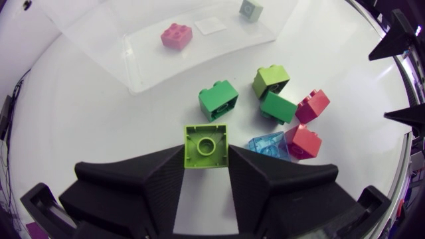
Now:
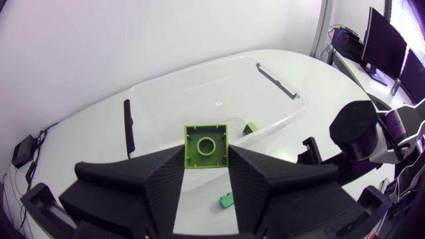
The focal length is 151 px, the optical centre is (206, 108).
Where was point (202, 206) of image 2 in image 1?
[168, 117]
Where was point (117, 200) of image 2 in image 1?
on the gripper
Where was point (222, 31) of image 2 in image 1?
out of view
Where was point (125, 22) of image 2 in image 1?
out of view
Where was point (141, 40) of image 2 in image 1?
out of view
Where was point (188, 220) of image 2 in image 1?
[143, 145]
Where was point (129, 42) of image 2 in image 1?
out of view
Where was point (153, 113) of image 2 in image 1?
out of view
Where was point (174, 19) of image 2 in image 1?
out of view
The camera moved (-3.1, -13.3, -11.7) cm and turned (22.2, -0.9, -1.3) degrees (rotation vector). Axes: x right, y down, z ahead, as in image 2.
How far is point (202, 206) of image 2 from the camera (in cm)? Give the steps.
Same point in image 1: (168, 117)
Lens distortion: too large to triangulate
Estimated depth ≈ 26.2 cm
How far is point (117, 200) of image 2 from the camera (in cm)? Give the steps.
Same point in image 1: it moves with the camera, so can't triangulate
Estimated depth ≈ 3.4 cm
